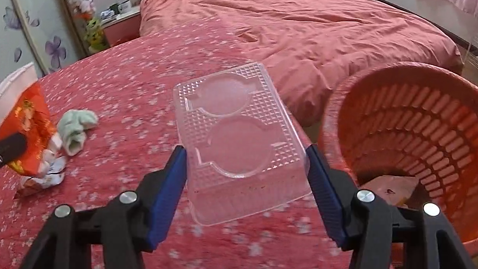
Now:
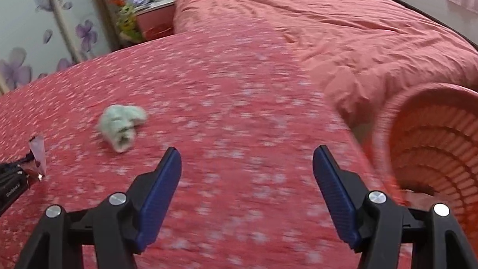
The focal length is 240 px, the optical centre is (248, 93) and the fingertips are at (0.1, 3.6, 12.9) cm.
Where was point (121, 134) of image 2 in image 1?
[72, 137]
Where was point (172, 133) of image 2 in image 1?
[120, 132]
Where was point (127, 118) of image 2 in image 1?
[78, 122]
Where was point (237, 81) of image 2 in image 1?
[183, 78]
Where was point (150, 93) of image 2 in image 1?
[103, 98]
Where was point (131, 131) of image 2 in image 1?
[82, 135]
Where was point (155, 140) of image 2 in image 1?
[105, 141]
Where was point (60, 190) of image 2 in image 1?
[23, 196]
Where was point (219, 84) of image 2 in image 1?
[166, 82]
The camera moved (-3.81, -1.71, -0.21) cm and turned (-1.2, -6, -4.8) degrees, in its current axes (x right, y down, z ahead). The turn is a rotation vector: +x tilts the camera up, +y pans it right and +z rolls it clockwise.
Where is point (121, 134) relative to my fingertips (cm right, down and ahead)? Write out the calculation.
Match in image 1: (72, 137)
Lens distortion: too large to triangulate
Depth by eye: about 24.8 cm
Right of the camera: about -14.7 cm
Down from the camera: about 4.7 cm
Offset = (right, down, depth) - fingertips = (-14.7, 4.7, 24.8) - (0.1, 3.6, 12.9) = (-14.8, 1.1, 11.9) cm
If I closed now, would that point be between the fingertips? no
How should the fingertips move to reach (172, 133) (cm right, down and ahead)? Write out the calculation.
Match in image 1: (120, 132)
Lens distortion: too large to triangulate
Depth by eye: about 26.7 cm
Right of the camera: about -8.8 cm
Down from the camera: about 4.6 cm
Offset = (right, down, depth) - fingertips = (-8.8, 4.6, 26.7) - (0.1, 3.6, 12.9) = (-8.9, 1.0, 13.8) cm
If I closed now, would that point be between the fingertips? no
